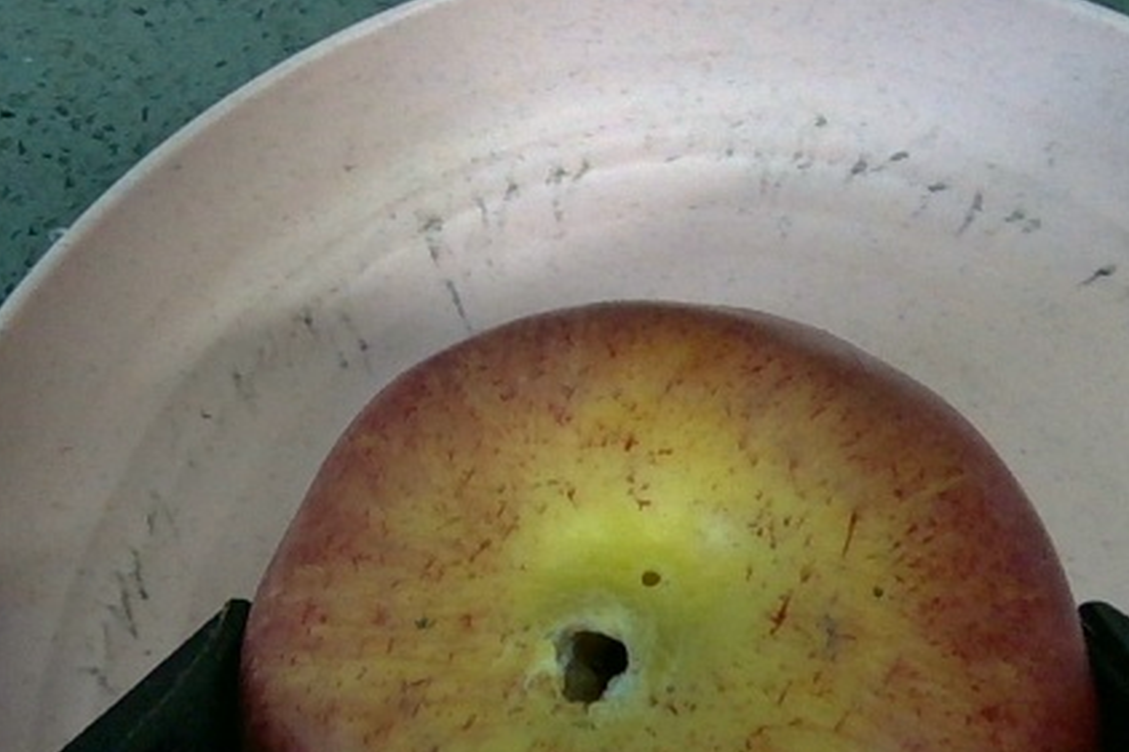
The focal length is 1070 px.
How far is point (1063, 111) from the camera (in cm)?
16.1
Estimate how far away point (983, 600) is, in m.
0.076
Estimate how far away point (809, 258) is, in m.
0.166
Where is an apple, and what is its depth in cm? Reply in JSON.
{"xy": [672, 713], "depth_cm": 7.1}
